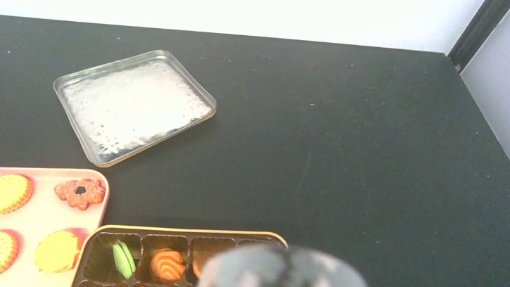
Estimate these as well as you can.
### Cropping steadily from the right border, which object starts losing pixels first: the orange cookie at <168, 268> or the yellow cookie at <7, 193>?
the orange cookie

### If the frame stays fixed, which way must the picture move to put the cookie tin at <133, 100> in the centre, left or right?
right

